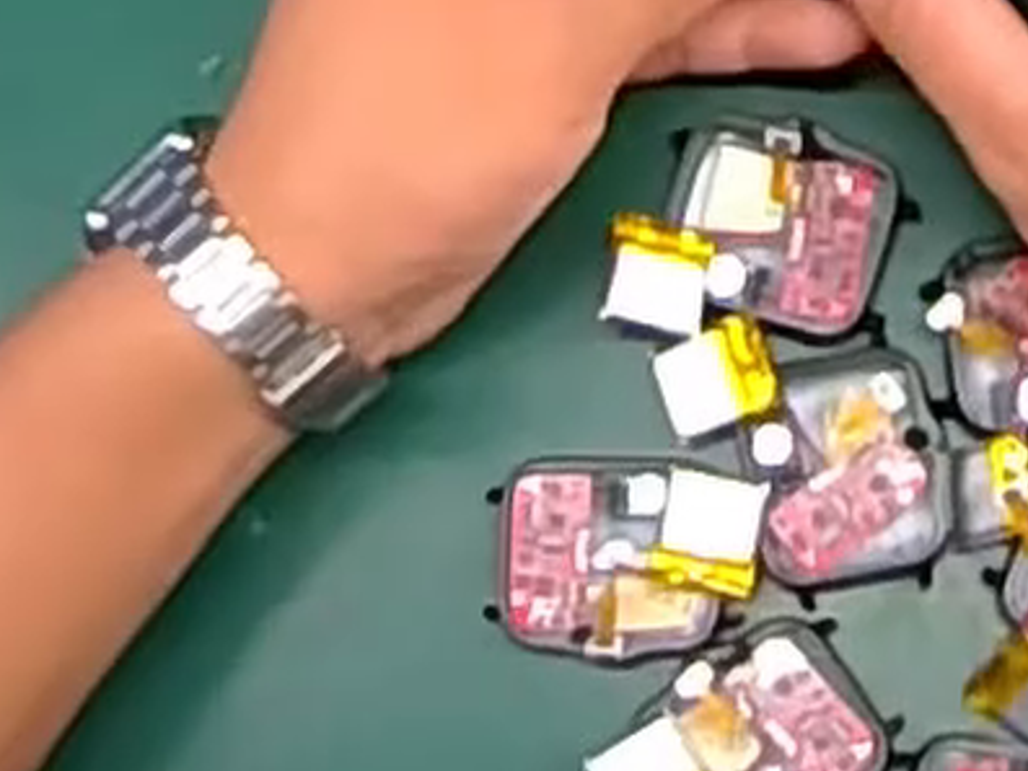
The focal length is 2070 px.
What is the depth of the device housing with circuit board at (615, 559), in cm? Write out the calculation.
Edge pixels: (498, 555), (759, 555)
True size ~ 5.0 cm
Apparent size = 759 - 498 = 261 px
Depth = focal length * true size / apparent size = 2070 * 5.0 / 261 = 39.7 cm
